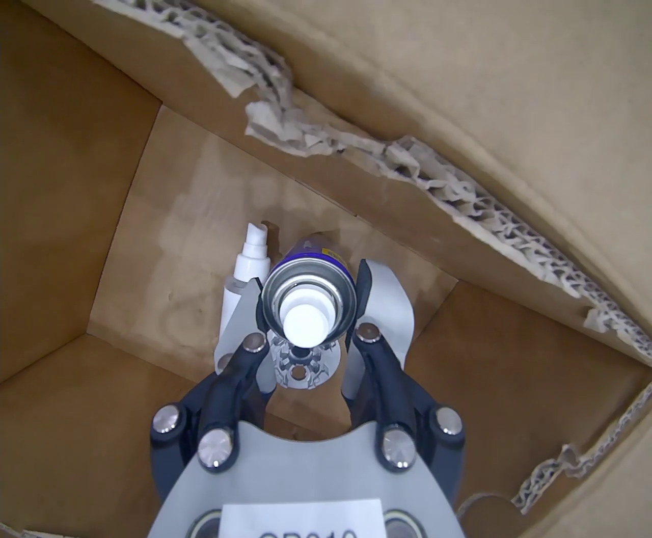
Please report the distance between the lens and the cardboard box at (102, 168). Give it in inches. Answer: 6.3
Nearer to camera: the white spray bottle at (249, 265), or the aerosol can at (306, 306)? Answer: aerosol can
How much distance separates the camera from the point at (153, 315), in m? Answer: 0.228
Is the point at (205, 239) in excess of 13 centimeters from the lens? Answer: yes
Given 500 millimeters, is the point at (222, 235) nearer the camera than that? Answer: yes
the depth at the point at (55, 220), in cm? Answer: 14.6
